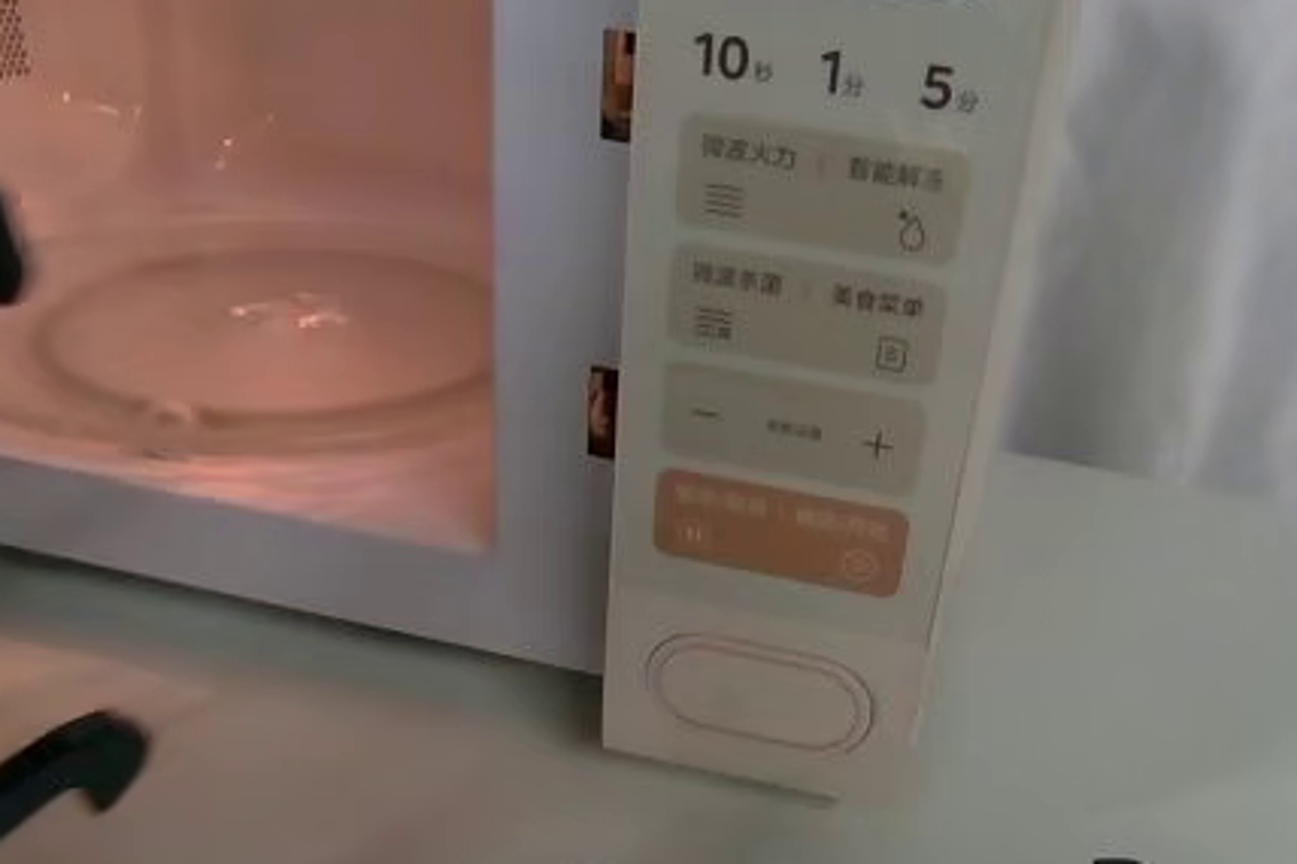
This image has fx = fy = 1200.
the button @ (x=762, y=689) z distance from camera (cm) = 29.8
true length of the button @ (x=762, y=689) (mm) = 57
